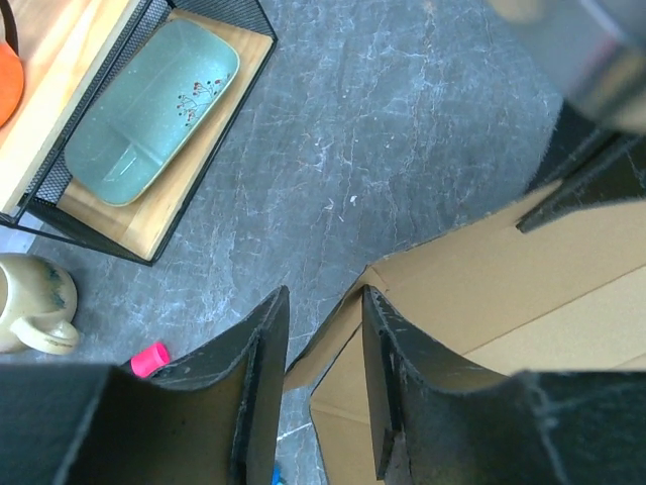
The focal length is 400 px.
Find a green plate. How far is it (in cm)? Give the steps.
Position in the image: (144, 116)
Edges: (86, 187), (212, 33)
Apparent span = √((212 − 86)² + (187 − 33)²) = 199 px
Actual span ≈ 21.8 cm
Depth = focal length × actual span / apparent span = 400 × 21.8 / 199 = 43.8 cm
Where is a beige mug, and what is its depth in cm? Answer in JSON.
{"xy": [36, 288], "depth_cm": 37.9}
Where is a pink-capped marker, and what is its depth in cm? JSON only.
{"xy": [155, 356], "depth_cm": 39.0}
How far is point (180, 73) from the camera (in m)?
0.450
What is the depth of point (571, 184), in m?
0.123
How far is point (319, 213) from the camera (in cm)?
40.0
